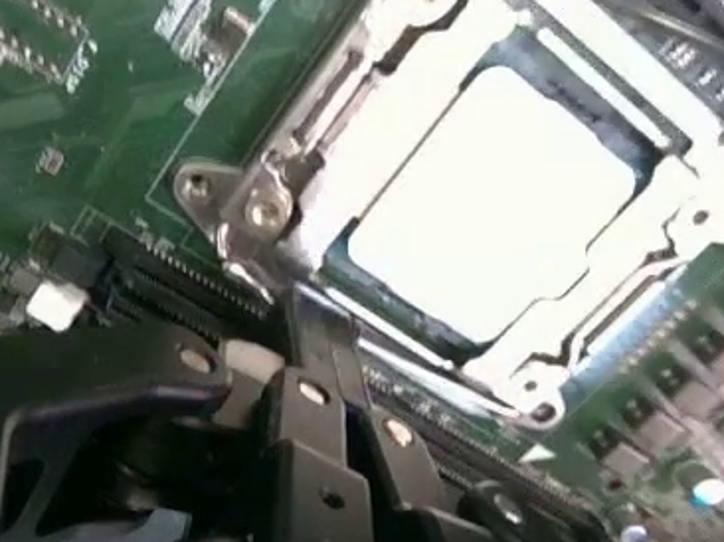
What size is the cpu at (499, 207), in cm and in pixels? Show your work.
Actual size ~ 4.5 cm
Opposite edges: (420, 310), (571, 116)
Size in pixels = sqrt((571 - 420)**2 + (310 - 116)**2) = 246 px
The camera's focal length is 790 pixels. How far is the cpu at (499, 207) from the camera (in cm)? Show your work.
Distance from the camera = focal length * actual size / size in pixels = 790 * 4.5 / 246 = 14.5 cm
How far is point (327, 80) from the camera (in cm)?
13.8
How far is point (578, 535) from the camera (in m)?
0.198
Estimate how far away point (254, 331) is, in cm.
16.7
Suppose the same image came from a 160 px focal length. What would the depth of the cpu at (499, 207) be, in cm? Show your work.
Distance from the camera = focal length * actual size / size in pixels = 160 * 4.5 / 246 = 2.9 cm
